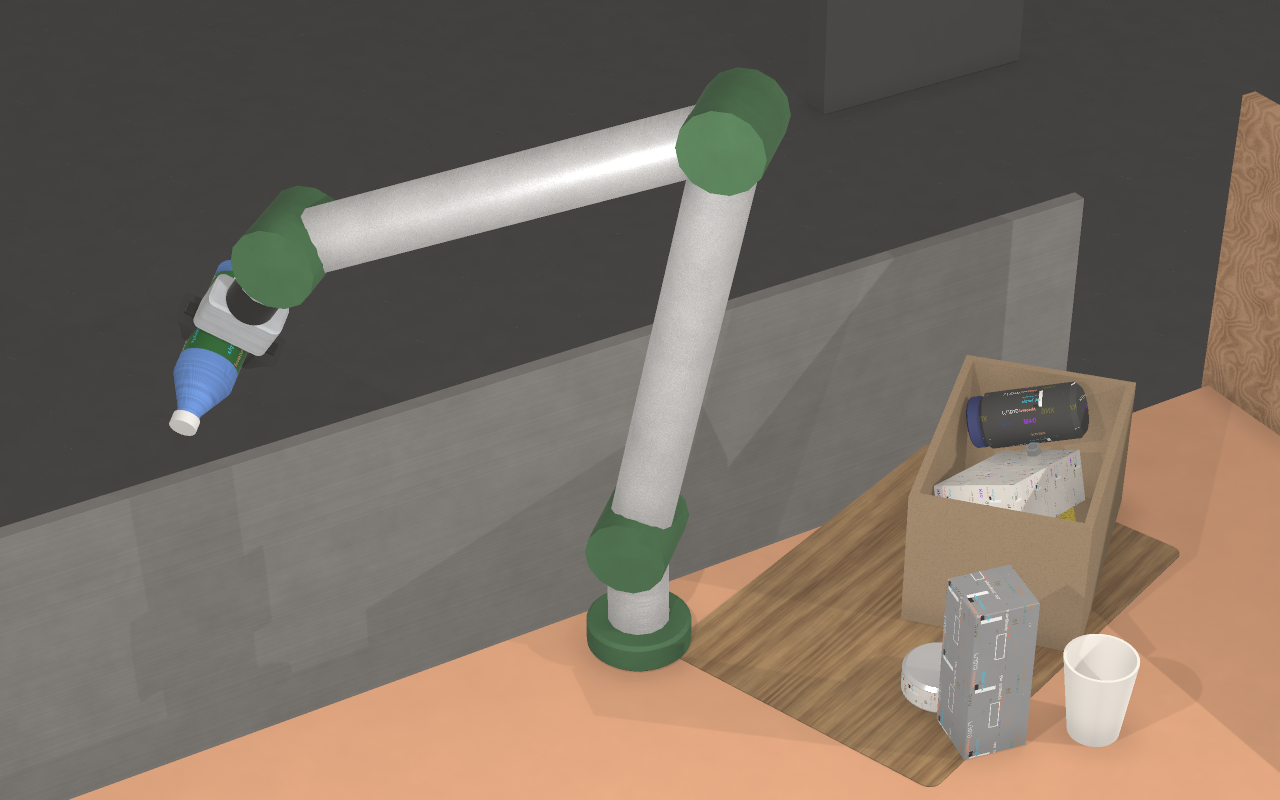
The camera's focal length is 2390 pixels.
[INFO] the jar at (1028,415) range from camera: 9.0 ft
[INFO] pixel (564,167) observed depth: 7.5 ft
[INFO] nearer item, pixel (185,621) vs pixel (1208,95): pixel (185,621)
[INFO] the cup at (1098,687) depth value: 8.0 ft
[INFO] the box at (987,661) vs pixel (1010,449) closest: the box at (987,661)
